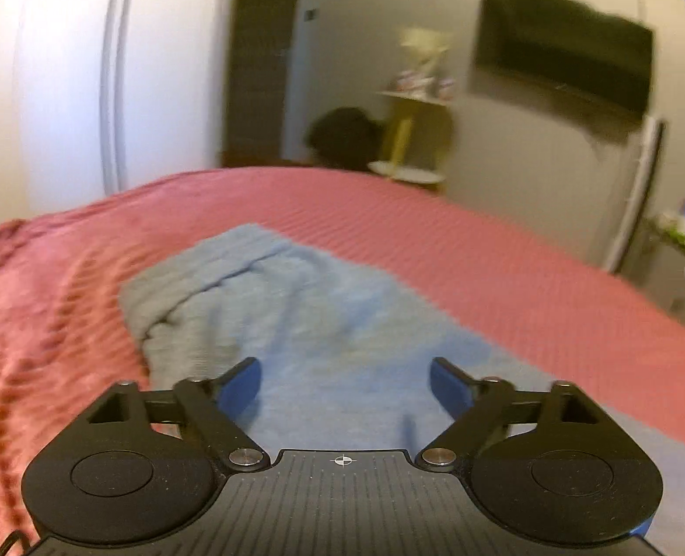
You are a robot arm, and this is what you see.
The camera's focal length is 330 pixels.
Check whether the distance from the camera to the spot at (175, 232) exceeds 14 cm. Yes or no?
Yes
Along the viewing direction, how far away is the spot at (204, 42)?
105.5 cm
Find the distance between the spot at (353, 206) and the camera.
47.3 cm
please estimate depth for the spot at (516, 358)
23.1 cm
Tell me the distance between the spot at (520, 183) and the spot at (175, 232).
174.7 cm
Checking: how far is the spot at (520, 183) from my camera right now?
156.6 cm
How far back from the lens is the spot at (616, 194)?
122.4 cm
